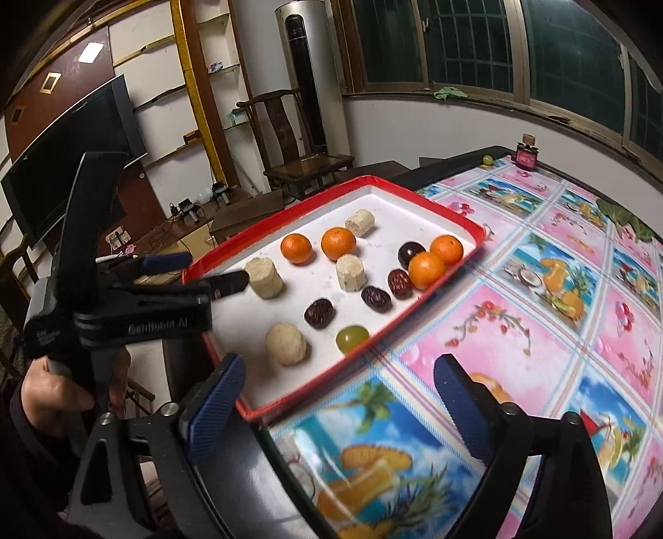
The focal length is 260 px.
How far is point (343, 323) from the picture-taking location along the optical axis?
0.727 feet

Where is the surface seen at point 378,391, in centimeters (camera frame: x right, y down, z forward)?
(3.0, 8.0, 17.9)

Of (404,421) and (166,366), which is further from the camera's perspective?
(166,366)

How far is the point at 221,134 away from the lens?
150.1 centimetres

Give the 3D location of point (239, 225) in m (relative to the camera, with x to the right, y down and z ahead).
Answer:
(-0.452, -0.272, 1.073)

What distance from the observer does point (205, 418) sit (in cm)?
6.8

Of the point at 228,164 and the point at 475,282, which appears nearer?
the point at 475,282

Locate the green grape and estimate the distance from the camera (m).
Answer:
(352, 337), 0.190 m

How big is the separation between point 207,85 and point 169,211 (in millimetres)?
1017

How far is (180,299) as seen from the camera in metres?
0.122

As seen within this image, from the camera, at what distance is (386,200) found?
14.14 inches

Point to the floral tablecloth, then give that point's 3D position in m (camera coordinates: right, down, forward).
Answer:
(539, 332), at (0.189, 0.044, 0.182)

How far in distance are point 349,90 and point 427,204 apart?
196.4cm

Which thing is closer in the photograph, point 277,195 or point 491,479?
point 491,479

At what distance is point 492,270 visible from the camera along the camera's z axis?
0.248 metres

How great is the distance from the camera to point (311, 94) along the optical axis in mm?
1404

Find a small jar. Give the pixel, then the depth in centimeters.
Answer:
[526,156], 42.9 centimeters

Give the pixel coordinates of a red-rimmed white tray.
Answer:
(473,249)

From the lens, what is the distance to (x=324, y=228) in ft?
1.071

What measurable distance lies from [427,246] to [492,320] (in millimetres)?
115

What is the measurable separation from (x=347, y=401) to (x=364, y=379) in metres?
0.022
